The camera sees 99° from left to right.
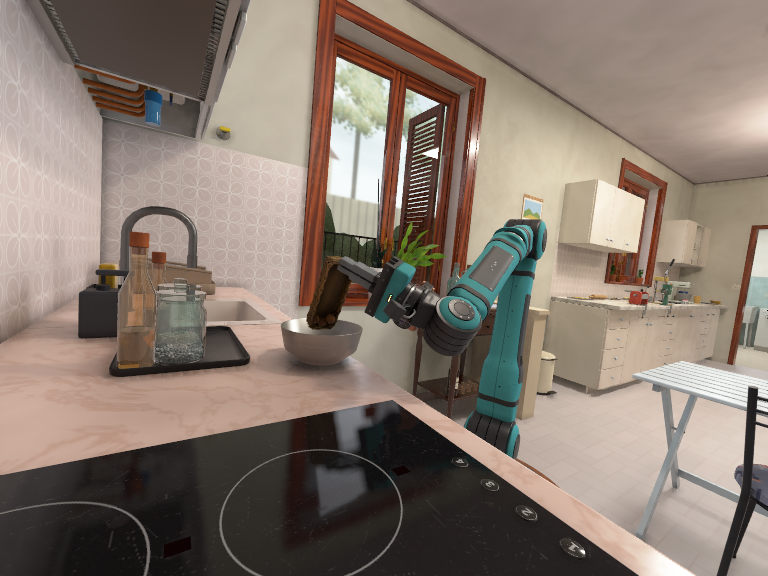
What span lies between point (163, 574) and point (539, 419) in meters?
2.843

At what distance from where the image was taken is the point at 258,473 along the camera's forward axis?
1.021 feet

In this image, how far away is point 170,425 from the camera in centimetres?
39.0

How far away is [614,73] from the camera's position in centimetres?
277.7

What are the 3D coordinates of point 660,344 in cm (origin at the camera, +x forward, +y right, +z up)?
(388.8, 328.7, -67.2)

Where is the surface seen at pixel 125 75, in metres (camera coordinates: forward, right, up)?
(0.980, -0.775, 0.637)

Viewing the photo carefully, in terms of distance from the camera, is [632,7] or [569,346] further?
[569,346]

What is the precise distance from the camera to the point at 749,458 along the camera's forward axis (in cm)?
114.1

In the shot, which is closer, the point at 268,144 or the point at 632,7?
the point at 268,144

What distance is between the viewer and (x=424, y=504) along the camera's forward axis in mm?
290

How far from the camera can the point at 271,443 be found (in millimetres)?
362

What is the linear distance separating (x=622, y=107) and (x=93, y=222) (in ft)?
14.393

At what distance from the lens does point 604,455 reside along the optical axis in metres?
2.117

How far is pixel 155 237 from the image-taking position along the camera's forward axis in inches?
62.68

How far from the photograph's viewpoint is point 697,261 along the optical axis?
16.863 ft

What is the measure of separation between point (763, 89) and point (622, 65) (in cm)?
133.3

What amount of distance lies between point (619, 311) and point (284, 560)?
3.771 m

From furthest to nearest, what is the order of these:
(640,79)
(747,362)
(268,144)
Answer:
1. (747,362)
2. (640,79)
3. (268,144)

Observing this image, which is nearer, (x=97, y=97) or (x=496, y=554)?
(x=496, y=554)

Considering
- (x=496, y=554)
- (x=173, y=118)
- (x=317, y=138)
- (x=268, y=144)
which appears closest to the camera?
(x=496, y=554)

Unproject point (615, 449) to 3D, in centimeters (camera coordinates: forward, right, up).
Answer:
(220.5, 156.1, -108.9)

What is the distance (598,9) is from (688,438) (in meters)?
3.100

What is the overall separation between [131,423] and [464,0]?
2840 millimetres
